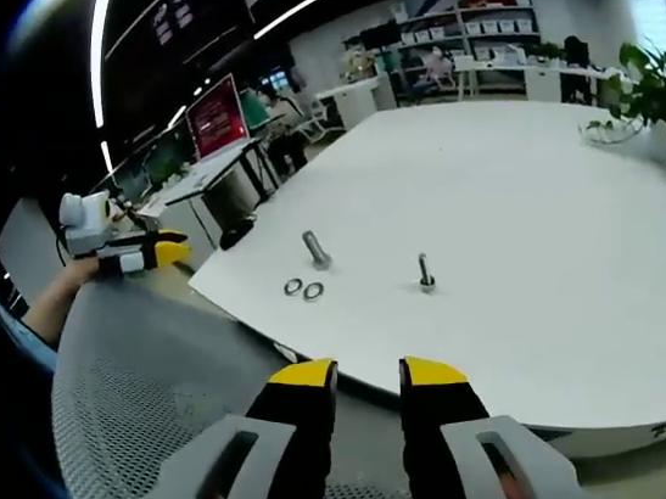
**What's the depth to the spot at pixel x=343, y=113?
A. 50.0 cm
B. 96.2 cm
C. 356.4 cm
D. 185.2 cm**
C. 356.4 cm

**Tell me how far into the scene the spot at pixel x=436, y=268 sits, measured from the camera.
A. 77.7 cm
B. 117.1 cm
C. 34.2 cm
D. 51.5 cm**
C. 34.2 cm

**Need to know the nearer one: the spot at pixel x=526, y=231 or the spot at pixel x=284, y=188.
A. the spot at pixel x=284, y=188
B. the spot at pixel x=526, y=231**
B. the spot at pixel x=526, y=231

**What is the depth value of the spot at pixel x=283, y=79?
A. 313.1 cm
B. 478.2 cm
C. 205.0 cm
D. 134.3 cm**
B. 478.2 cm

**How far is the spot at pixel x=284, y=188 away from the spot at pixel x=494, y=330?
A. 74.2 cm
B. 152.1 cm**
A. 74.2 cm

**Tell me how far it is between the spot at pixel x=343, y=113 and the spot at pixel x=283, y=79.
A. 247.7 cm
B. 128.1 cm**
A. 247.7 cm

